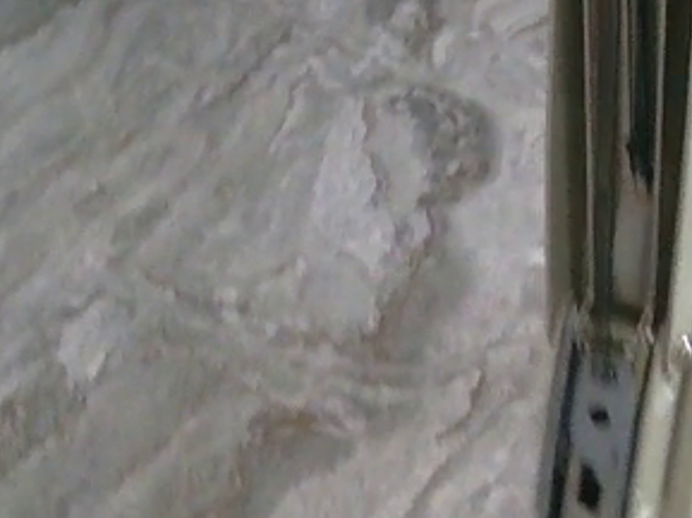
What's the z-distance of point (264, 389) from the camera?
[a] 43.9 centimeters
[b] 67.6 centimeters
a
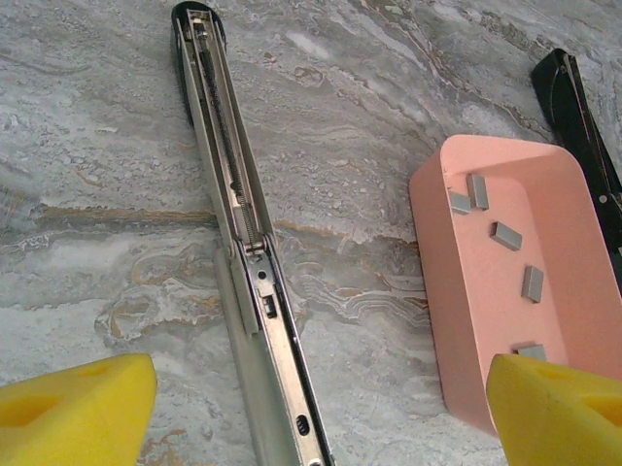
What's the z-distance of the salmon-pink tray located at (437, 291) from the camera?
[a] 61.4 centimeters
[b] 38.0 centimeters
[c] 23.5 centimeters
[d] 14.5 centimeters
c
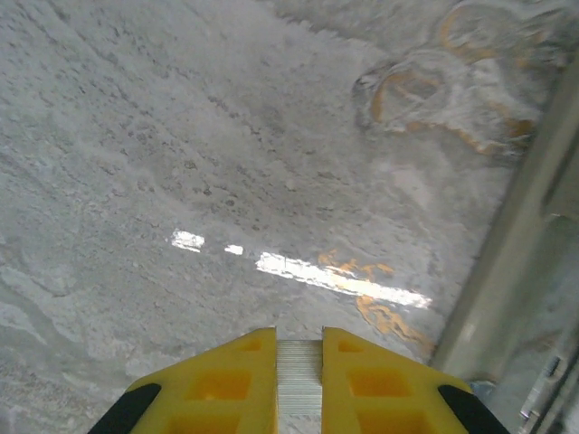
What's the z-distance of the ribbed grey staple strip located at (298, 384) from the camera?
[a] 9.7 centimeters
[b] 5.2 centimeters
a
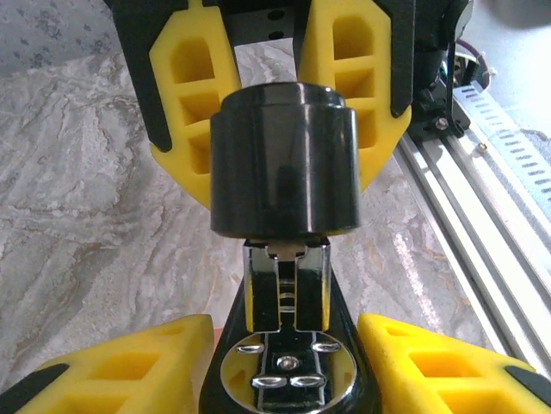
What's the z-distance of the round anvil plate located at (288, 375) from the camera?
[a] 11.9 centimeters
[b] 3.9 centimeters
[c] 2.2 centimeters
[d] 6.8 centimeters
d
